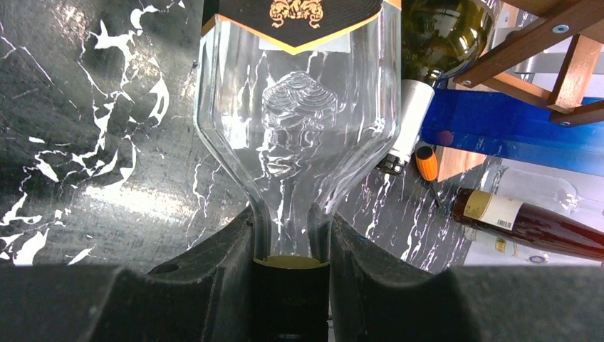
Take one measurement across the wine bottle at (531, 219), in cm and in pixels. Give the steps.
True span ≈ 7.1 cm
Endpoints: (523, 244), (536, 206)
Span in pixels = √((536 − 523)² + (244 − 206)²) = 40 px
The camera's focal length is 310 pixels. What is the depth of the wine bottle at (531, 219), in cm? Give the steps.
Distance = focal length × true span ÷ span in pixels = 310 × 7.1 ÷ 40 = 55.0 cm
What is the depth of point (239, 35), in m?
0.10
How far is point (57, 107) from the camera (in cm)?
15.6
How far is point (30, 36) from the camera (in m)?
0.14
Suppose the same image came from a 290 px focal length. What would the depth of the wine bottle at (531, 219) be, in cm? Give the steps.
Distance = focal length × true span ÷ span in pixels = 290 × 7.1 ÷ 40 = 51.5 cm
